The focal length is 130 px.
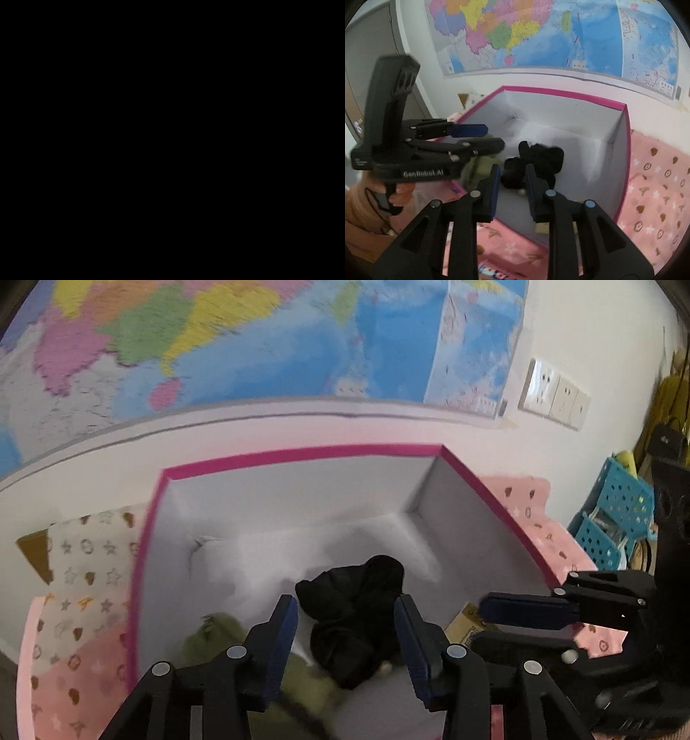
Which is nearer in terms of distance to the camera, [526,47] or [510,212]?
[510,212]

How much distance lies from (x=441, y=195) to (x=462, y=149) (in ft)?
0.554

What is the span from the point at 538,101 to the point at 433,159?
254 mm

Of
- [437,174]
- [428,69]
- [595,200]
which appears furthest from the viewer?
[428,69]

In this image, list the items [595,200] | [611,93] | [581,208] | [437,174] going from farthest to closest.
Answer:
[611,93] > [595,200] > [437,174] > [581,208]

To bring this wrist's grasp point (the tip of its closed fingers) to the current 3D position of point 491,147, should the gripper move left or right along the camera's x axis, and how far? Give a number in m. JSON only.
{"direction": "left", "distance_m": 0.024}

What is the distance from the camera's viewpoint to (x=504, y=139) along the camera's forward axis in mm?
332

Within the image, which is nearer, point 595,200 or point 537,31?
point 595,200

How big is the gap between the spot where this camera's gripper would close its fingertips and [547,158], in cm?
10.0

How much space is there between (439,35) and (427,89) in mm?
789

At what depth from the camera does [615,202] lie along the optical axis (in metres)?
0.094

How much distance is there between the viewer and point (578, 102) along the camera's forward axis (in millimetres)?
230

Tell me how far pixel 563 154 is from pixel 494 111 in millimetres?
201

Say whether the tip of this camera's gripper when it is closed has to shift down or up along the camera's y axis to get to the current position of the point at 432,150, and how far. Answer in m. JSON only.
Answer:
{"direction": "up", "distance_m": 0.022}

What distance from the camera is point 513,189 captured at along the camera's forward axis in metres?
0.223

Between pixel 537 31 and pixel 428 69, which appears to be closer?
pixel 537 31

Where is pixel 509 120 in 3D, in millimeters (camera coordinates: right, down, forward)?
(-8, -43, 382)

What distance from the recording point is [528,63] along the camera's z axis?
11.27 inches

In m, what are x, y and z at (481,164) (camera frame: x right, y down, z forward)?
(-0.052, 0.051, 0.219)

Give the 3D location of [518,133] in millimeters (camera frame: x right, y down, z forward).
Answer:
(16, -5, 337)

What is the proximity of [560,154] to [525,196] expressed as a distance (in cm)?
9.2

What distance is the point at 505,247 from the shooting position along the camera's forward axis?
0.497 ft

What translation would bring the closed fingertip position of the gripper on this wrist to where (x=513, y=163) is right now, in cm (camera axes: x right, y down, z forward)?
(0.0, 1.0, 9.0)

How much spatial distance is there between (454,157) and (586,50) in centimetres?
26.7

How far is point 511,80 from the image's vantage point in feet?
1.184

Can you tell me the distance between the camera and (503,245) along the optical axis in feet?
0.507

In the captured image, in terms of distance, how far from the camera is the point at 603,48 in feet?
0.508
